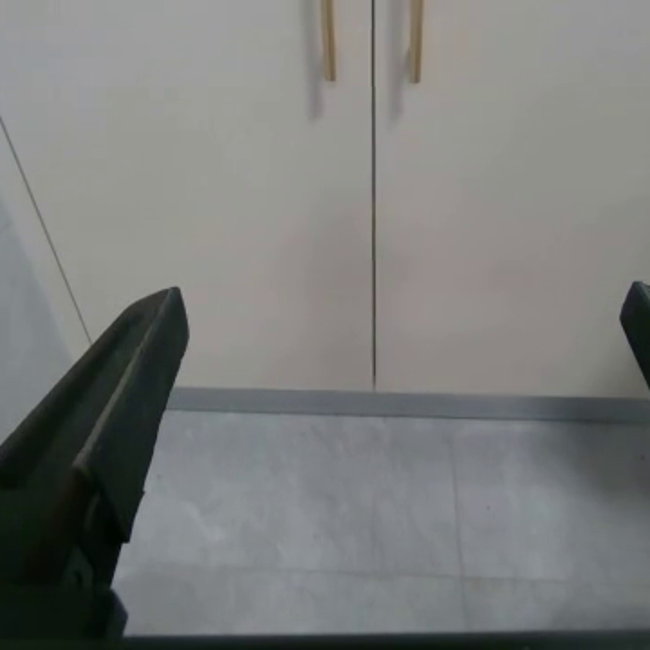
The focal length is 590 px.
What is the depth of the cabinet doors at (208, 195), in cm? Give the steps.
Physical size ≈ 39.2 cm
Endpoints: (33, 195), (371, 195)
Size in the image = 371 - 33 = 338 px
Depth = focal length × physical size / size in the image = 590 × 39.2 / 338 = 68.4 cm
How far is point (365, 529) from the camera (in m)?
0.838
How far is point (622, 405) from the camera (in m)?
0.945
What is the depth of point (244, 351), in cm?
83.4
